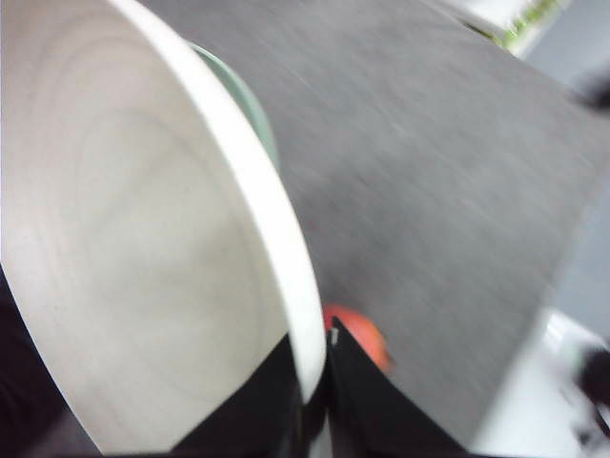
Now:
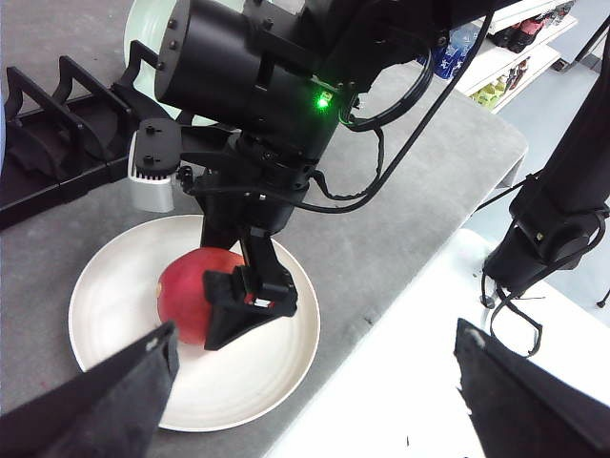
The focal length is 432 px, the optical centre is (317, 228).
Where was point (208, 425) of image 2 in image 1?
out of view
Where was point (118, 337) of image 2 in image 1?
out of view
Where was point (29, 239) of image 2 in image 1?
out of view
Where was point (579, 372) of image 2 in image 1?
out of view
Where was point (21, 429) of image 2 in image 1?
on the gripper
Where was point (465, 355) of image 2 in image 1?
on the gripper
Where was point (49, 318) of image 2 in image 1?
out of view
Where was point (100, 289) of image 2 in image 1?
out of view
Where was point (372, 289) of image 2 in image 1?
out of view
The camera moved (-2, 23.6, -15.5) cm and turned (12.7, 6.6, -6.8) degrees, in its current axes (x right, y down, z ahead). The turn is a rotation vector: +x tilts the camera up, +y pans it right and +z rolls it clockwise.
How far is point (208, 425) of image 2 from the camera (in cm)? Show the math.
In image 1: out of view, so can't triangulate
Depth by eye: about 31.3 cm
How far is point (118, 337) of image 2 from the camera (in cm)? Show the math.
In image 1: out of view, so can't triangulate
Depth by eye: about 34.0 cm
